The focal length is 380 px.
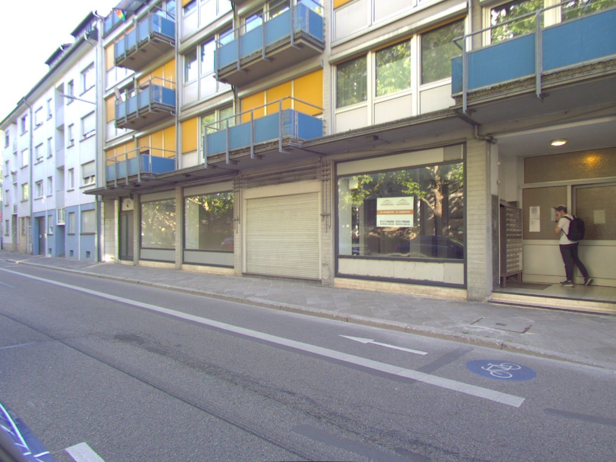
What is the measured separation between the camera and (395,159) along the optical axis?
9.21 meters

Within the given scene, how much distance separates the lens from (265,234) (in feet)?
40.8

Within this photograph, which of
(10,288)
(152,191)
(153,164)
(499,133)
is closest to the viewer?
(499,133)

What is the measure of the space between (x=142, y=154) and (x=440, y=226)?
14111 mm

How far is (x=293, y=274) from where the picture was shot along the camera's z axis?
11473 millimetres

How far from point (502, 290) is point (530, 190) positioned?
2992mm

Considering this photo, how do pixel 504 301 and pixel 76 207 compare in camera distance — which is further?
pixel 76 207

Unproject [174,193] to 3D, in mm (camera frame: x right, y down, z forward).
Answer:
(-5491, -1531, 15990)

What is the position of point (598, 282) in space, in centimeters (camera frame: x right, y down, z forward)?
(652, 112, 852)

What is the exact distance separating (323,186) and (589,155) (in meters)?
6.27

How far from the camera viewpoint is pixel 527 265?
9.37m

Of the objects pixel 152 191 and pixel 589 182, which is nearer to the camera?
pixel 589 182

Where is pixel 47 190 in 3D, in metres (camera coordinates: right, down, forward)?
(-19.38, -2.94, 28.91)

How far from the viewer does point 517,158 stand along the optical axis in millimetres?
9369

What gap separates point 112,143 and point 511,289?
2044cm

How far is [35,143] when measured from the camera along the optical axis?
3133 centimetres

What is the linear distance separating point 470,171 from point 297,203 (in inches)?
189

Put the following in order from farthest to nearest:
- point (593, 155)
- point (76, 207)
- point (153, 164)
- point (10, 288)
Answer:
point (76, 207)
point (153, 164)
point (10, 288)
point (593, 155)

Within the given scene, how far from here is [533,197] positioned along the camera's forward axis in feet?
30.5

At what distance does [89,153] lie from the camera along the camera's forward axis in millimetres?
22641

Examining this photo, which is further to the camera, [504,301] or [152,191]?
[152,191]

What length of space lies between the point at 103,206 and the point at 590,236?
21.7 meters

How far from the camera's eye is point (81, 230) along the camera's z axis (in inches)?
938
